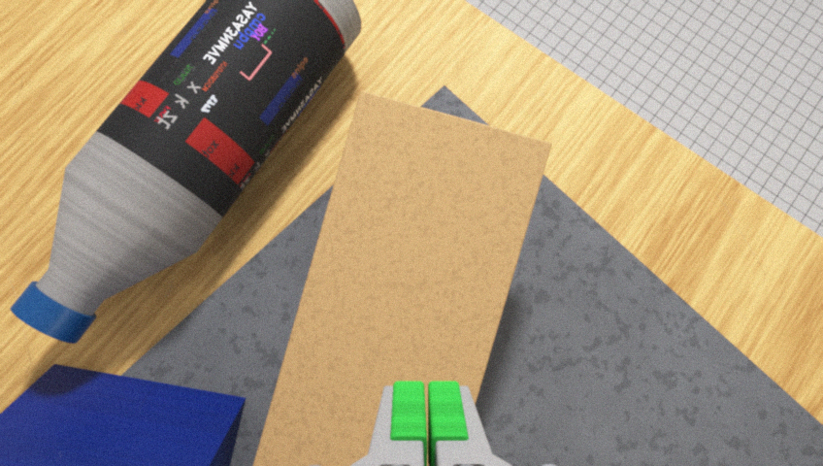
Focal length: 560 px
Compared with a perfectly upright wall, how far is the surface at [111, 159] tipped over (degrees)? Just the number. 84
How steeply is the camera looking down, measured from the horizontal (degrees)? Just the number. 75
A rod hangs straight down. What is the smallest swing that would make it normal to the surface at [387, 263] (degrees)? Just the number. 16
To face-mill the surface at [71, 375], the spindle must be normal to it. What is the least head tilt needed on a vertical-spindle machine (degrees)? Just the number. 50
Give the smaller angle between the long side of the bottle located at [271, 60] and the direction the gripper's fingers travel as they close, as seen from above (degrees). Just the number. 58
